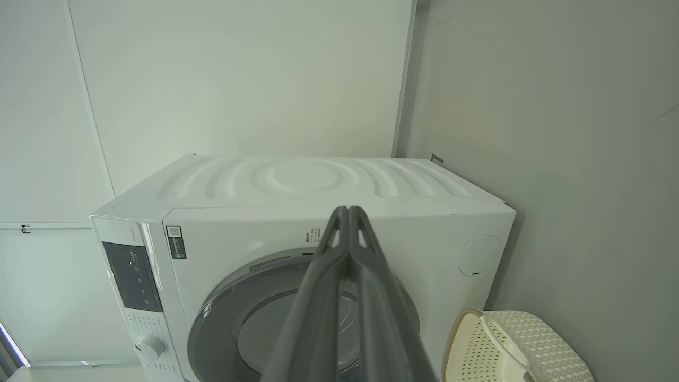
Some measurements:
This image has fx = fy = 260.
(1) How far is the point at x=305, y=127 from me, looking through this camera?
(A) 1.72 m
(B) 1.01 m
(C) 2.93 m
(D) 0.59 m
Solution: B
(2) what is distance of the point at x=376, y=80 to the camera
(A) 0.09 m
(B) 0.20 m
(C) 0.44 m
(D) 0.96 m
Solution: D
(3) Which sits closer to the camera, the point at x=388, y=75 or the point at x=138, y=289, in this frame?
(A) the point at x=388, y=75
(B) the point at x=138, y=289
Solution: B
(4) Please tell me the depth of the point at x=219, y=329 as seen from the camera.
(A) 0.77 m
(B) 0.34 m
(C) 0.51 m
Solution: C
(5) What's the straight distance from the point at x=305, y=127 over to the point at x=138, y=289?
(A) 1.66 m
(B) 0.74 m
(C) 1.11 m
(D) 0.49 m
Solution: B
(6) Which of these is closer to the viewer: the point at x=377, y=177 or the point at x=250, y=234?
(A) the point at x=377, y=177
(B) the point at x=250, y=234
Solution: B
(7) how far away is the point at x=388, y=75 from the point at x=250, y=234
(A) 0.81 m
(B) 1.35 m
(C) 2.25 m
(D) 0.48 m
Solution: A
